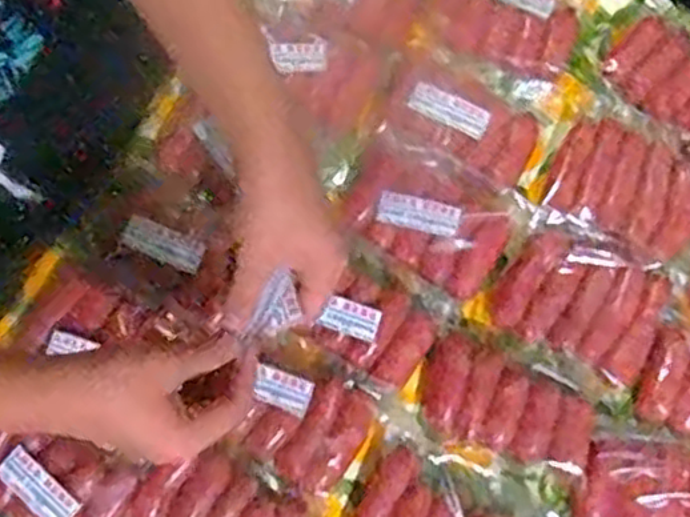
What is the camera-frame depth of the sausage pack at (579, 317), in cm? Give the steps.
Edge pixels: (503, 272), (653, 345)
Physical size parallel to the image plane ≈ 13.7 cm
Size in pixels = sqrt((653 - 503)^2 + (345 - 272)^2) = 167 px
Focal length ≈ 870 px
Distance from the camera = focal length * physical size / size in pixels = 870 * 13.7 / 167 = 71.4 cm
